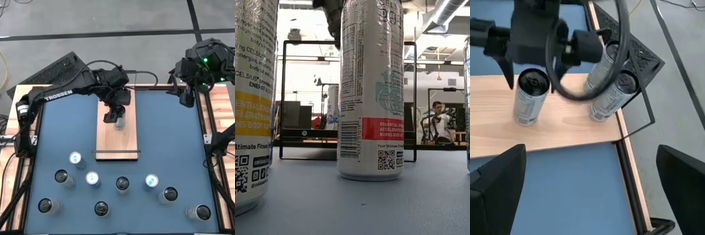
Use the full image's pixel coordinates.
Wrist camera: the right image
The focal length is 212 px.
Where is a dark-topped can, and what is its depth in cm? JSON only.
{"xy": [529, 98], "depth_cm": 37.0}
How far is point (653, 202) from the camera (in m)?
1.410
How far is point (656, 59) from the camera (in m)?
1.117
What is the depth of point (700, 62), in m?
2.083
